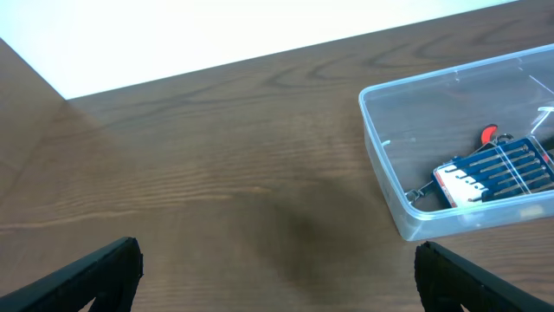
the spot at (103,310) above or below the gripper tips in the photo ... below
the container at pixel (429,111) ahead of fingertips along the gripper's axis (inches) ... 13
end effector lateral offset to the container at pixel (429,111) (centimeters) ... right 23
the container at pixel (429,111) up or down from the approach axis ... down
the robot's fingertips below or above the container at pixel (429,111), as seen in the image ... below
